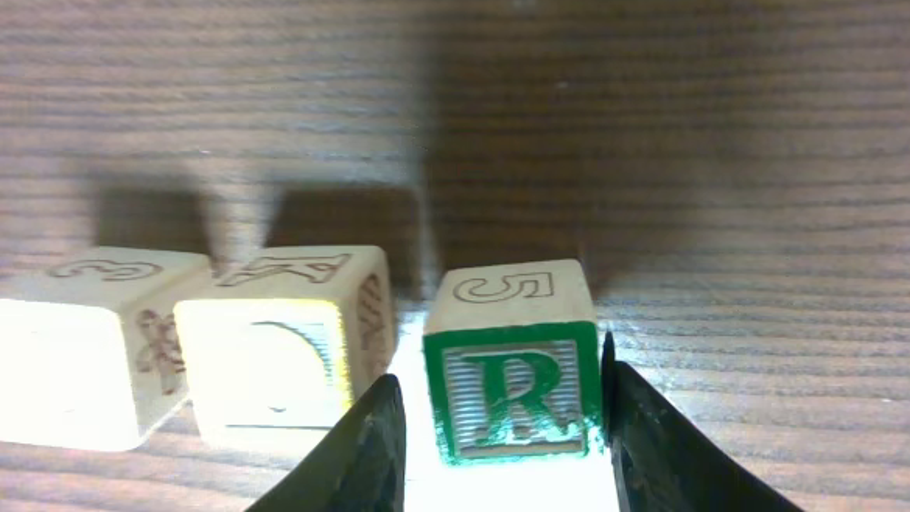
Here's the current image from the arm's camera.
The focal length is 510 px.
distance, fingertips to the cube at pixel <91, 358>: 7.1 cm
